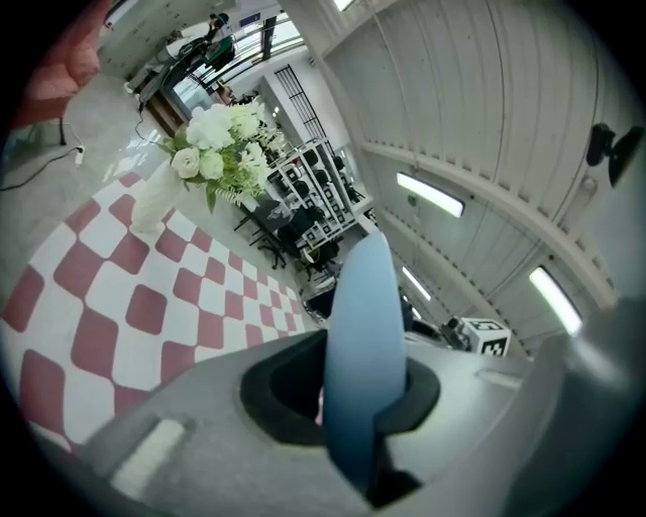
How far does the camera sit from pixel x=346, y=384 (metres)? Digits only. 0.07
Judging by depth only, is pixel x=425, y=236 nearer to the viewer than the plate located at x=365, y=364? No
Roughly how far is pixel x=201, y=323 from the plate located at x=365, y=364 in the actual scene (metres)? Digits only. 0.36
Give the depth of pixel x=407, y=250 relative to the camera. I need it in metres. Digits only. 3.94
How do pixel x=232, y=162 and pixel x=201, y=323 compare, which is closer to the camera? pixel x=232, y=162
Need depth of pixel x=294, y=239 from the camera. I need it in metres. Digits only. 2.59
